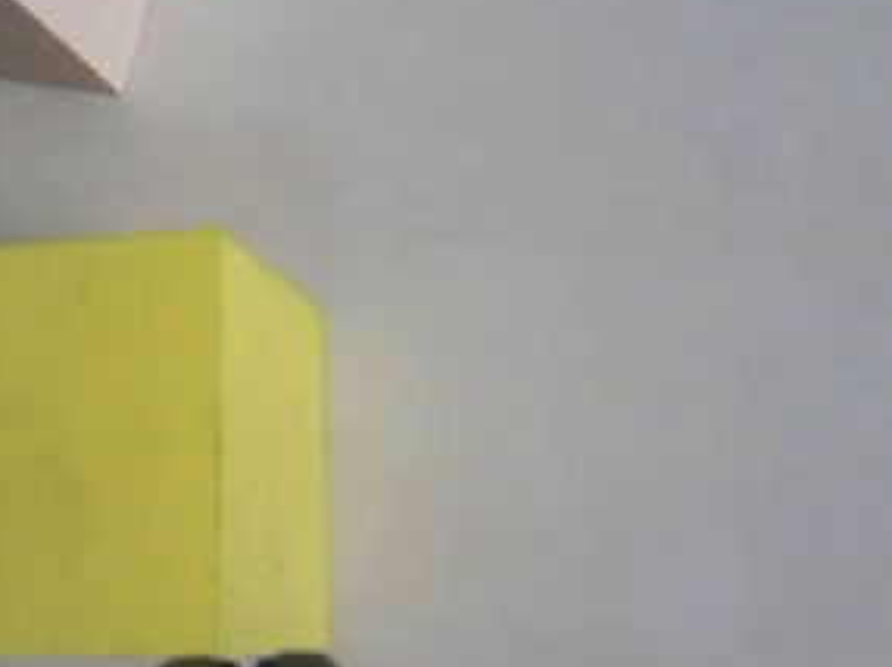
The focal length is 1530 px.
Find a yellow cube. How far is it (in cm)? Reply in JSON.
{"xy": [85, 434], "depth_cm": 21.8}
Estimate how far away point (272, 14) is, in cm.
28.9
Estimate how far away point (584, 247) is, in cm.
26.3
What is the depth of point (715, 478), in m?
0.250
